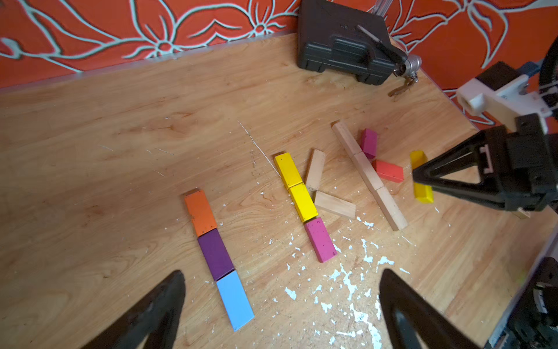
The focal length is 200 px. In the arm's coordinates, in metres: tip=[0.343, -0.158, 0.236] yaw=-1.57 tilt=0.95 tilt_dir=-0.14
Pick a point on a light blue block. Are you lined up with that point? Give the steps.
Light blue block: pixel (229, 285)
Going straight down, the gripper lands at: (254, 276)
Error right in the picture ≈ -0.033 m
Error up in the picture ≈ -0.010 m
Picture right, in the arm's axes = (cos(yaw), sin(yaw)) = (cos(-1.57), sin(-1.57)) = (0.001, -1.000)
Picture up, in the arm's axes = (-sin(yaw), cos(yaw)) = (1.000, 0.001)
Move = error right × picture right + error up × picture up = -0.033 × (0.001, -1.000) + (-0.010) × (1.000, 0.001) = (-0.010, 0.033) m
New position = tip + move = (0.343, -0.158) + (-0.010, 0.033) = (0.333, -0.125) m
Distance to move = √((-0.010)² + 0.033²) = 0.034 m
Lined up (within 0.02 m)? 0.034 ≥ 0.02, so no
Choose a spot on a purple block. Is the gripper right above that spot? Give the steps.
Purple block: pixel (219, 263)
Going straight down, the gripper lands at: (254, 276)
Error right in the picture ≈ -0.049 m
Error up in the picture ≈ 0.015 m
Picture right, in the arm's axes = (cos(yaw), sin(yaw)) = (cos(-1.57), sin(-1.57)) = (0.001, -1.000)
Picture up, in the arm's axes = (-sin(yaw), cos(yaw)) = (1.000, 0.001)
Move = error right × picture right + error up × picture up = -0.049 × (0.001, -1.000) + 0.015 × (1.000, 0.001) = (0.015, 0.049) m
New position = tip + move = (0.343, -0.158) + (0.015, 0.049) = (0.358, -0.109) m
Distance to move = √(0.015² + 0.049²) = 0.051 m
Lined up (within 0.02 m)? 0.051 ≥ 0.02, so no
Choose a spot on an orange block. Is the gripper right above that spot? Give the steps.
Orange block: pixel (204, 222)
Going straight down, the gripper lands at: (254, 276)
Error right in the picture ≈ -0.078 m
Error up in the picture ≈ 0.066 m
Picture right, in the arm's axes = (cos(yaw), sin(yaw)) = (cos(-1.57), sin(-1.57)) = (0.001, -1.000)
Picture up, in the arm's axes = (-sin(yaw), cos(yaw)) = (1.000, 0.001)
Move = error right × picture right + error up × picture up = -0.078 × (0.001, -1.000) + 0.066 × (1.000, 0.001) = (0.066, 0.078) m
New position = tip + move = (0.343, -0.158) + (0.066, 0.078) = (0.409, -0.080) m
Distance to move = √(0.066² + 0.078²) = 0.102 m
Lined up (within 0.02 m)? 0.102 ≥ 0.02, so no
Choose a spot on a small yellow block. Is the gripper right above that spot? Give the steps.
Small yellow block: pixel (301, 198)
Going straight down, the gripper lands at: (254, 276)
Error right in the picture ≈ 0.072 m
Error up in the picture ≈ 0.111 m
Picture right, in the arm's axes = (cos(yaw), sin(yaw)) = (cos(-1.57), sin(-1.57)) = (0.001, -1.000)
Picture up, in the arm's axes = (-sin(yaw), cos(yaw)) = (1.000, 0.001)
Move = error right × picture right + error up × picture up = 0.072 × (0.001, -1.000) + 0.111 × (1.000, 0.001) = (0.111, -0.072) m
New position = tip + move = (0.343, -0.158) + (0.111, -0.072) = (0.454, -0.230) m
Distance to move = √(0.111² + (-0.072)²) = 0.132 m
Lined up (within 0.02 m)? 0.132 ≥ 0.02, so no
